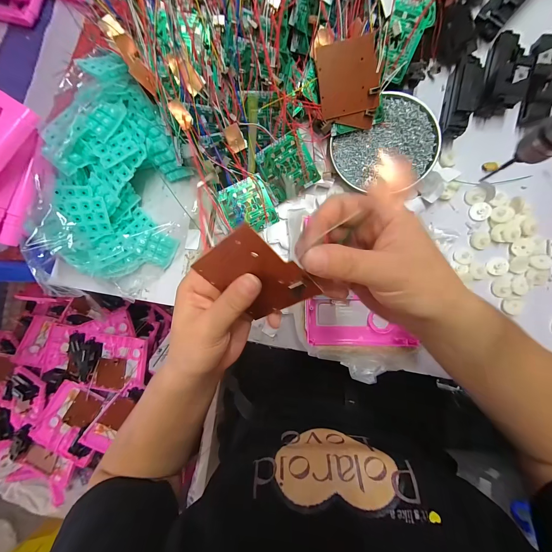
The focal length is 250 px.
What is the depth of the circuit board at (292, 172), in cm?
33.9
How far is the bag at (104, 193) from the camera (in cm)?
34.9
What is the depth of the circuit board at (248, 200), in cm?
35.5
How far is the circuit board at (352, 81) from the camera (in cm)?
30.3
